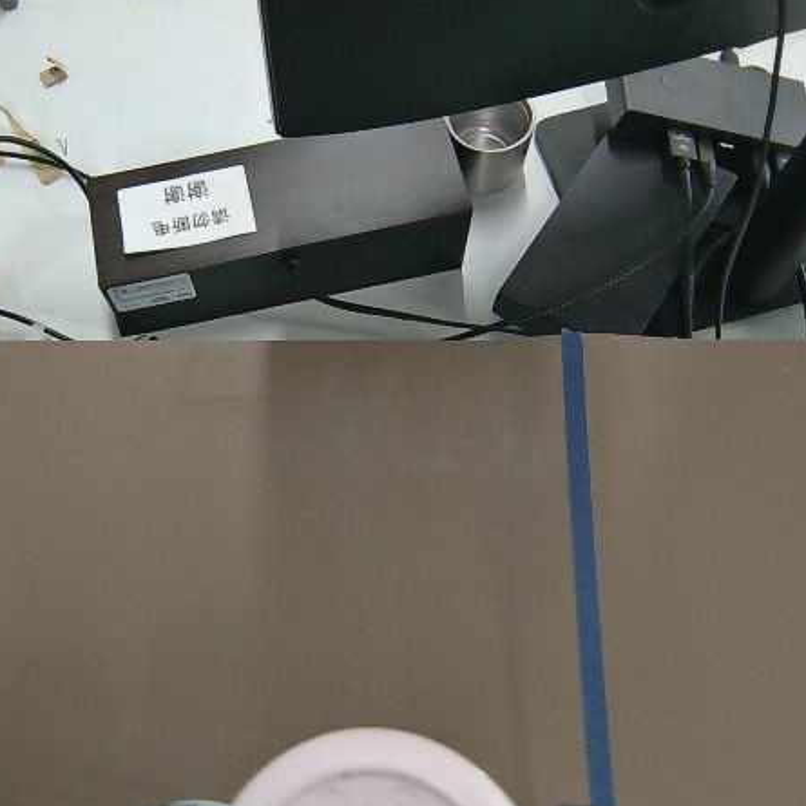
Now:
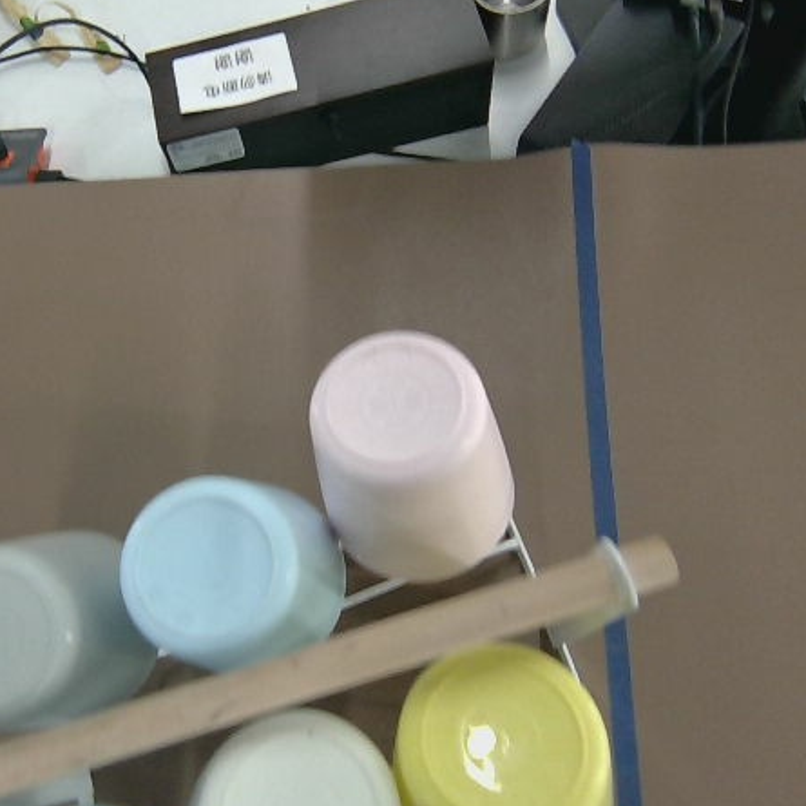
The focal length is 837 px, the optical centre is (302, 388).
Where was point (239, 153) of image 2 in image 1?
[190, 294]
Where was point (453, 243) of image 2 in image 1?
[429, 441]
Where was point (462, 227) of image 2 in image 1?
[440, 422]
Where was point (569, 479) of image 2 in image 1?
[560, 740]
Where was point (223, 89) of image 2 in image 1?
[173, 227]
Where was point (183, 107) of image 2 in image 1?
[128, 246]
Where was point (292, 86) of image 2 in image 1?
[251, 227]
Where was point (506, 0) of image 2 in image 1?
[482, 130]
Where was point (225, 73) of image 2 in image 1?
[176, 208]
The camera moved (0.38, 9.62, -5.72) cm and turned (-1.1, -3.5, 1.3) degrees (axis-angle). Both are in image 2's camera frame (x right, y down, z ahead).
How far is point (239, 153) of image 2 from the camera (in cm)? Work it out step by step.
In image 1: (190, 294)
Lens distortion: small
With the camera's turn undone = (190, 294) rotated by (1.1, 3.5, -1.3) degrees = (239, 280)
Disparity in y = 280 - 153 = 127 px
Pixels from centre = 280 - 388 = -108 px
Depth = (focal length * move down - pixels from centre * move ahead) / disparity = (837 * 9.62 - (-108) * (-5.72)) / 127 = (8051.94 - 617.76) / 127 = 7434.18 / 127 = 58.5 cm
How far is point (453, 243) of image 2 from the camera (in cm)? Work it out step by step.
In image 1: (429, 441)
Lens distortion: small
With the camera's turn undone = (429, 441) rotated by (1.1, 3.5, -1.3) degrees = (483, 422)
Disparity in y = 422 - 243 = 179 px
Pixels from centre = 422 - 388 = 34 px
Depth = (focal length * move down - pixels from centre * move ahead) / disparity = (837 * 9.62 - 34 * (-5.72)) / 179 = (8051.94 - (-194.48)) / 179 = 8246.42 / 179 = 46.1 cm
